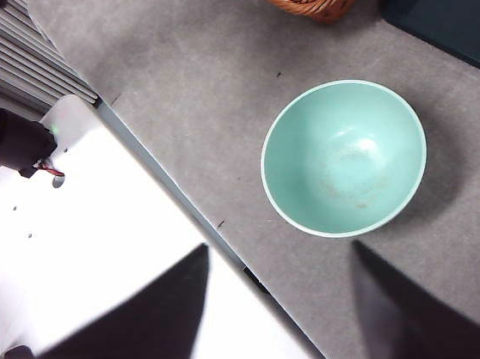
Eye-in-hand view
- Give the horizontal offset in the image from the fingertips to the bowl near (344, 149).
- About 6 centimeters to the right.
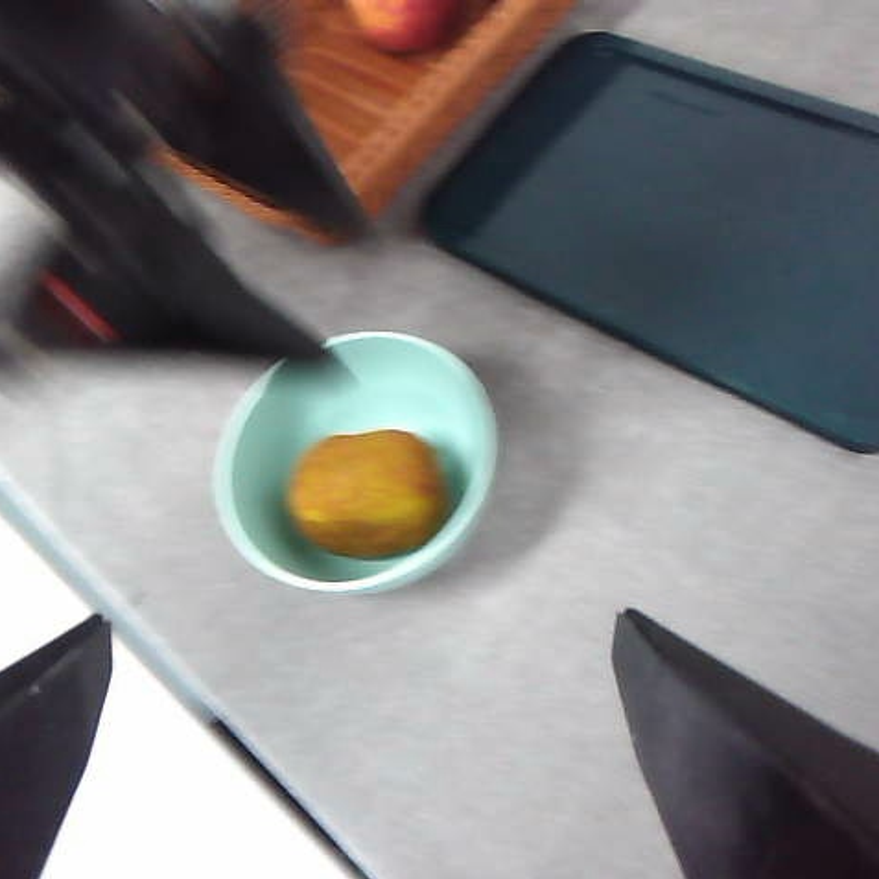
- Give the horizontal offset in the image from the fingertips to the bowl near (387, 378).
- About 1 centimeter to the right.
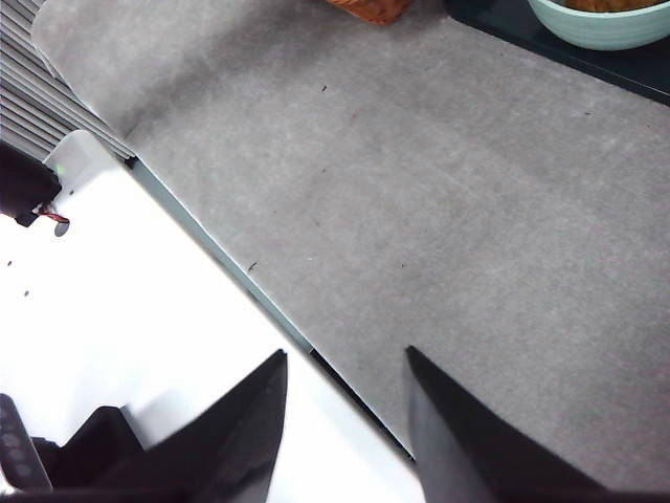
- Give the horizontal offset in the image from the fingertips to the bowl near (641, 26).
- About 16 centimeters to the right.
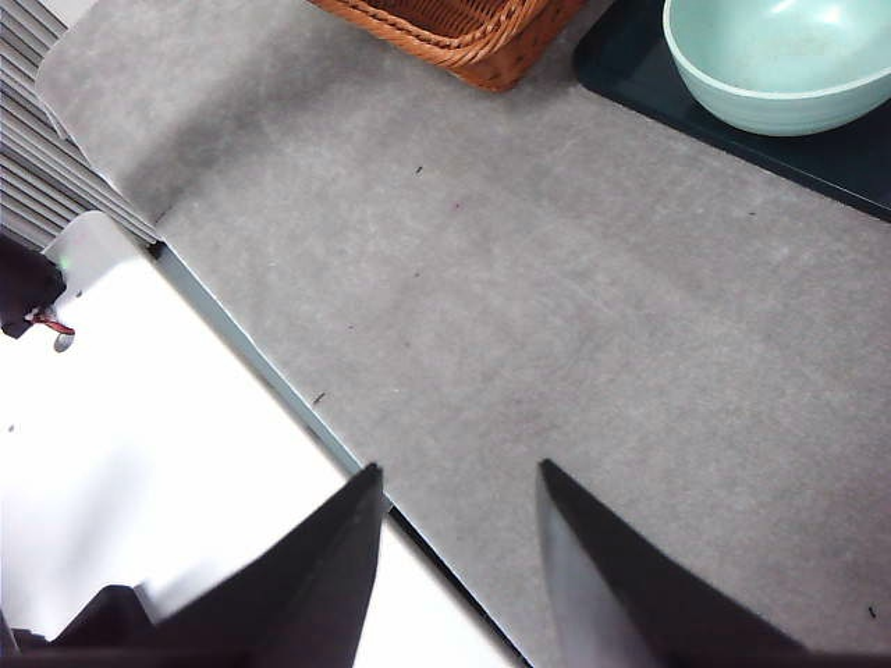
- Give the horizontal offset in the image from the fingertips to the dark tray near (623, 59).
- About 10 centimeters to the right.
